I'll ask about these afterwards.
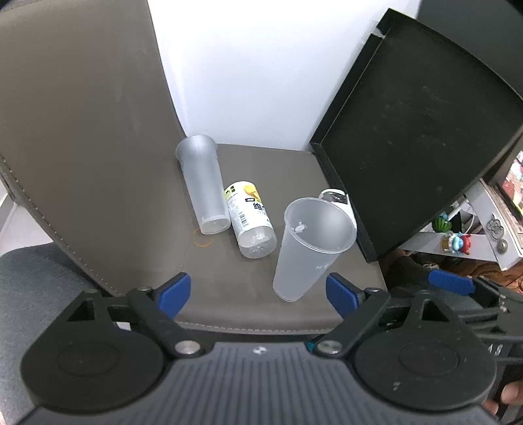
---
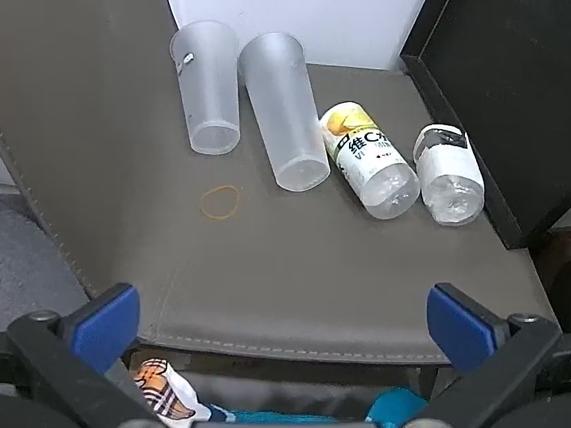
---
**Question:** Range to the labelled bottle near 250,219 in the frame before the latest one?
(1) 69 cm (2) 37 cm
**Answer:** 2

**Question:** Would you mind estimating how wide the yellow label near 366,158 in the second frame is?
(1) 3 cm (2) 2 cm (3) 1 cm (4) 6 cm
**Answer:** 4

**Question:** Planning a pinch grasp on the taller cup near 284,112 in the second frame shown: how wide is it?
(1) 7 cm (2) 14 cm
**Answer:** 1

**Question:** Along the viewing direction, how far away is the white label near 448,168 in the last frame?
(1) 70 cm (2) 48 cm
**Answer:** 2

